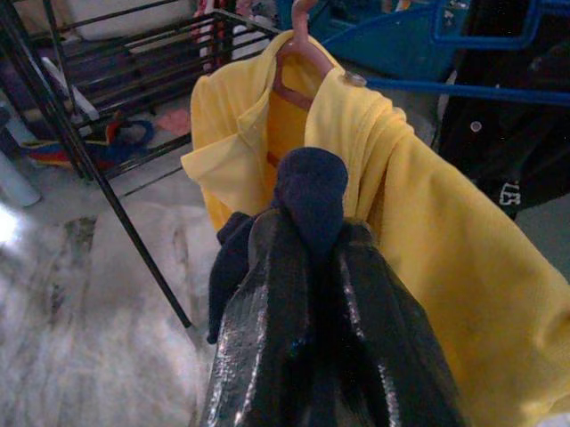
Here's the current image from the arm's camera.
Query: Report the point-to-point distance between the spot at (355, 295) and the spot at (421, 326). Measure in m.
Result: 0.012 m
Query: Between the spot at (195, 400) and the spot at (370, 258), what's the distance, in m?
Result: 0.803 m
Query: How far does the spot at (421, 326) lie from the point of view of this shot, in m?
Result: 0.062 m
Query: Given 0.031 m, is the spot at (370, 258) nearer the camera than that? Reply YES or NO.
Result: NO
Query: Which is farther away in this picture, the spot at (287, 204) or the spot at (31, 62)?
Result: the spot at (31, 62)
